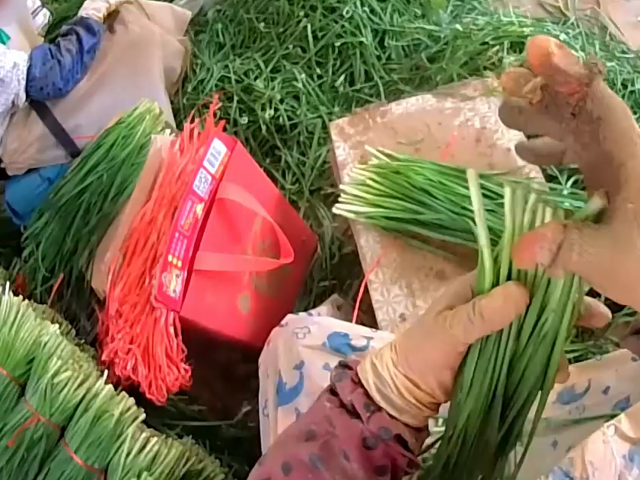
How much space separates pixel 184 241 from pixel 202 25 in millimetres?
1064

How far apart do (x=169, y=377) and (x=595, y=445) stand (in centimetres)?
53.9

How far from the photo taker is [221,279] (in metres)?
0.739

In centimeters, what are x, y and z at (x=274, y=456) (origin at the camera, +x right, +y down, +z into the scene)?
(-4.1, 15.7, 32.2)

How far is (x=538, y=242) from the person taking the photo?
19.4 centimetres

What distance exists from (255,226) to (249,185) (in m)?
0.085

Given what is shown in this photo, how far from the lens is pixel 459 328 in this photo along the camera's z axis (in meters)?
0.263

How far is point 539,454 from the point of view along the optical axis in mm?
476

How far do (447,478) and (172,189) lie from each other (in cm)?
56.7

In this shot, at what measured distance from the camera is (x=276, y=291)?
90.4 cm

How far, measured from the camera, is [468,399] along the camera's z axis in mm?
287

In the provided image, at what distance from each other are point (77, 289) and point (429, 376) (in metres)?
0.846

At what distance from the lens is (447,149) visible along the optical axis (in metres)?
0.758

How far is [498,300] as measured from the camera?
24.6cm

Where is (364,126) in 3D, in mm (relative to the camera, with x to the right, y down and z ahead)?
(74, -204, 821)

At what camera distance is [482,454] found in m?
0.300

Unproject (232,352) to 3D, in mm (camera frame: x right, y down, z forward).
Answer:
(-210, 252, 1049)
